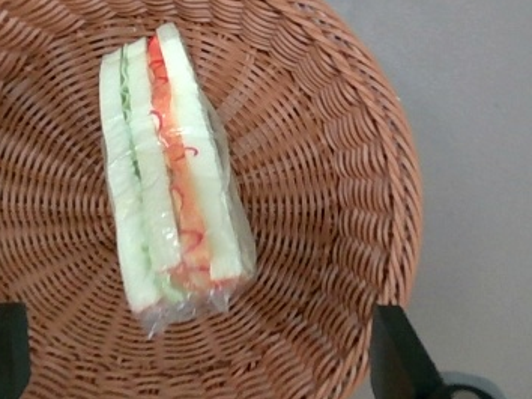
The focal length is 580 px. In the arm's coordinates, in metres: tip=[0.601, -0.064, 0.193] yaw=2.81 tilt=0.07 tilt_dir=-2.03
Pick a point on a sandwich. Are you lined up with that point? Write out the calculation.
Sandwich: pixel (173, 178)
Spot straight below the gripper: (215, 237)
Offset right in the image ≈ -0.019 m
Offset up in the image ≈ 0.021 m
Image right, in the arm's axes = (cos(yaw), sin(yaw)) = (cos(2.81), sin(2.81)) = (-0.946, 0.326)
Image up, in the arm's axes = (-sin(yaw), cos(yaw)) = (-0.326, -0.946)
Move = offset right × image right + offset up × image up = -0.019 × (-0.946, 0.326) + 0.021 × (-0.326, -0.946) = (0.011, -0.026) m
New position = tip + move = (0.601, -0.064) + (0.011, -0.026) = (0.612, -0.090) m
Length of the move = √(0.011² + (-0.026)²) = 0.028 m
Lined up (within 0.02 m)? 0.028 ≥ 0.02, so no
